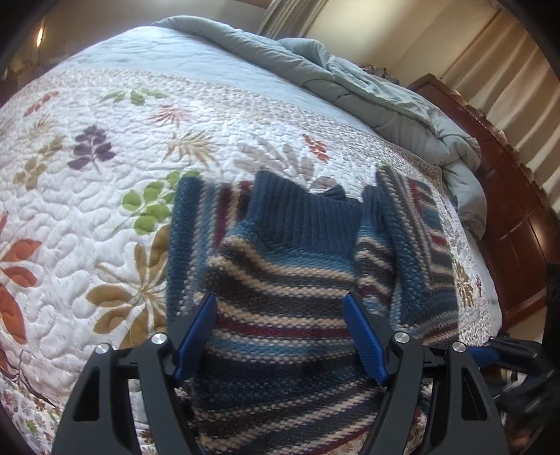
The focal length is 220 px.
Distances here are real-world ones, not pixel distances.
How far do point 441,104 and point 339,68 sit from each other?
0.936m

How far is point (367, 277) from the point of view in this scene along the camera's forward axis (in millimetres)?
177

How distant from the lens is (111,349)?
0.194ft

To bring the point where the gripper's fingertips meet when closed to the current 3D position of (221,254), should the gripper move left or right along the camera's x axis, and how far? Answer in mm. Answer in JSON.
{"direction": "left", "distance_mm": 40}

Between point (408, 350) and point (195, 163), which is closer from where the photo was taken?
point (408, 350)

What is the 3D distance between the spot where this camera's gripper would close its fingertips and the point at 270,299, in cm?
2.0

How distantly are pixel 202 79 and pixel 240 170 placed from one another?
391 mm

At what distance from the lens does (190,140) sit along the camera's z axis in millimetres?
246

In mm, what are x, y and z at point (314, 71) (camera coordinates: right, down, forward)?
(131, -631, 631)

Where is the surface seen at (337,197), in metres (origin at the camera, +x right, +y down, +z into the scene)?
(0.078, -0.054, 0.278)

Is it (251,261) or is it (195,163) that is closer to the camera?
(251,261)

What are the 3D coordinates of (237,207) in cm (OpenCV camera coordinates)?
(-3.9, -2.8, 19.6)

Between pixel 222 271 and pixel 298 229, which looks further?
pixel 298 229

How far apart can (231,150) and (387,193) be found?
0.201m

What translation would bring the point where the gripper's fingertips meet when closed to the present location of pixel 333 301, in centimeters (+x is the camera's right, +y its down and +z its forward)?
(4.3, 1.6, 3.1)

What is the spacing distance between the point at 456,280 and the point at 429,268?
1.148 ft

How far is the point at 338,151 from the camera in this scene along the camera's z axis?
0.434 metres

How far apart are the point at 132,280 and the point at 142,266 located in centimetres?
1.4

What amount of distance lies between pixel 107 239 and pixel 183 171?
113mm

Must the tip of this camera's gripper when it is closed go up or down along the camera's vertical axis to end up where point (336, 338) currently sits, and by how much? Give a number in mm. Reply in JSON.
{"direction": "down", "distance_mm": 41}

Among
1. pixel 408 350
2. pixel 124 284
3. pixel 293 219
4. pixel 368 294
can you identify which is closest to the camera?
pixel 408 350

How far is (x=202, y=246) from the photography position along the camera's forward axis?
16.0 cm

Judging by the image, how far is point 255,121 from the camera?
0.355m

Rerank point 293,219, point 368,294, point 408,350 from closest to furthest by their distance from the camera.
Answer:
1. point 408,350
2. point 368,294
3. point 293,219

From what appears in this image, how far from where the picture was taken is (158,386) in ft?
0.152

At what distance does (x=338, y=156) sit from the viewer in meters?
0.416

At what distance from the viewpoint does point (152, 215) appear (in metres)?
0.169
